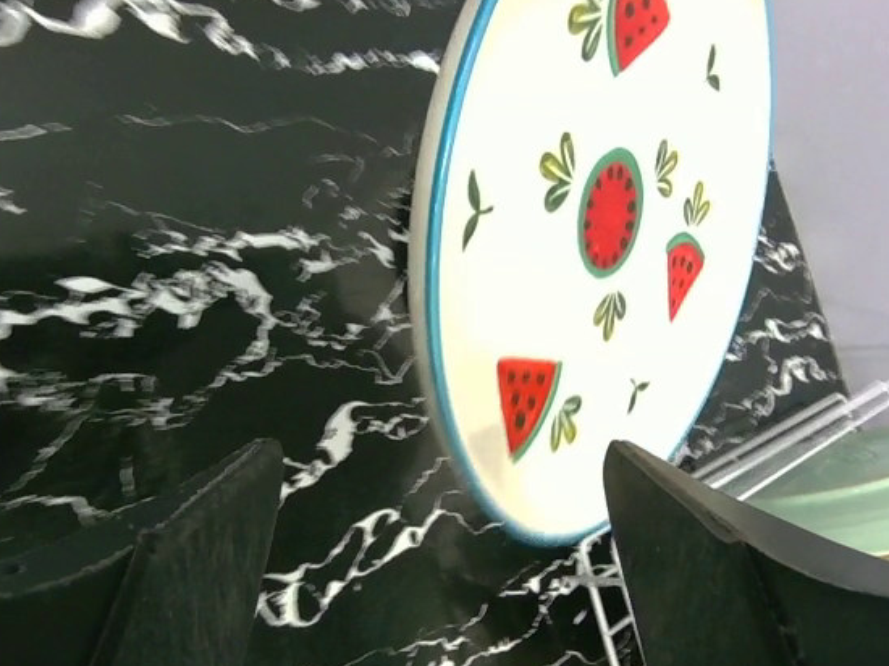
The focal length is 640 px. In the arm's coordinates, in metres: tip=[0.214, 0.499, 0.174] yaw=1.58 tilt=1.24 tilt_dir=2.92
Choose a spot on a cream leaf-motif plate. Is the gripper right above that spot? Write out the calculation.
Cream leaf-motif plate: pixel (594, 167)
Spot straight below the gripper: (247, 508)
Error right in the image ≈ 0.049 m
Error up in the image ≈ 0.092 m
Image right, in the arm's axes = (cos(yaw), sin(yaw)) = (cos(1.58), sin(1.58)) = (-0.009, 1.000)
Image up, in the arm's axes = (-sin(yaw), cos(yaw)) = (-1.000, -0.009)
Move = error right × image right + error up × image up = 0.049 × (-0.009, 1.000) + 0.092 × (-1.000, -0.009) = (-0.092, 0.048) m
New position = tip + move = (0.214, 0.499) + (-0.092, 0.048) = (0.122, 0.547) m
Length of the move = √((-0.092)² + 0.048²) = 0.104 m
Lined up (within 0.02 m)? 0.104 ≥ 0.02, so no
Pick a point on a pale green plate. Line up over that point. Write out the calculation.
Pale green plate: pixel (878, 493)
Spot straight below the gripper: (247, 508)
Error right in the image ≈ 0.234 m
Error up in the image ≈ 0.004 m
Image right, in the arm's axes = (cos(yaw), sin(yaw)) = (cos(1.58), sin(1.58)) = (-0.009, 1.000)
Image up, in the arm's axes = (-sin(yaw), cos(yaw)) = (-1.000, -0.009)
Move = error right × image right + error up × image up = 0.234 × (-0.009, 1.000) + 0.004 × (-1.000, -0.009) = (-0.006, 0.234) m
New position = tip + move = (0.214, 0.499) + (-0.006, 0.234) = (0.208, 0.733) m
Length of the move = √((-0.006)² + 0.234²) = 0.234 m
Already lined up (within 0.02 m)? 0.234 ≥ 0.02, so no
